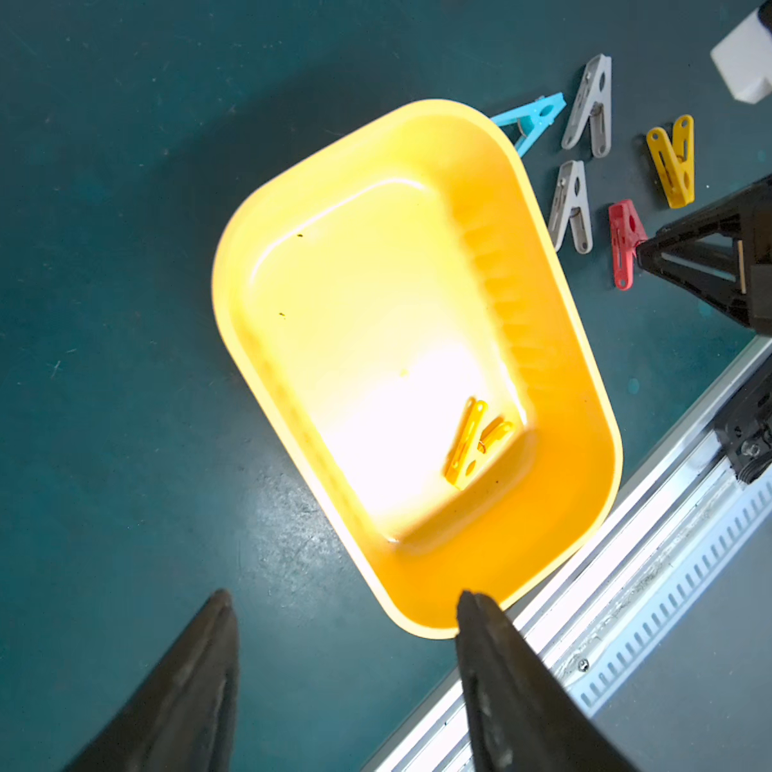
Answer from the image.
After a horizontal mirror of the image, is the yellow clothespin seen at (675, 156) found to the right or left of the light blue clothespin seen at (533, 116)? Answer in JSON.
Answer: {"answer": "left"}
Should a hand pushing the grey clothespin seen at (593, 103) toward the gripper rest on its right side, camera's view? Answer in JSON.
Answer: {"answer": "yes"}
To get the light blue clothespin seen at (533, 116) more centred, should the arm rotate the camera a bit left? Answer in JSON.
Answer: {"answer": "no"}
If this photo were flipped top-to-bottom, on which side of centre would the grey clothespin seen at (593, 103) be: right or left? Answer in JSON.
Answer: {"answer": "right"}
